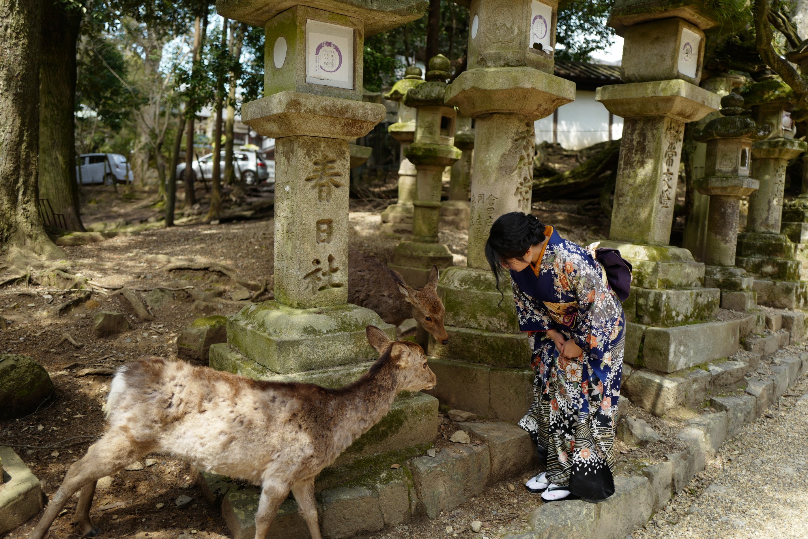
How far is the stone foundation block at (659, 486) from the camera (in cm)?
366.0
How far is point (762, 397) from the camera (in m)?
5.387
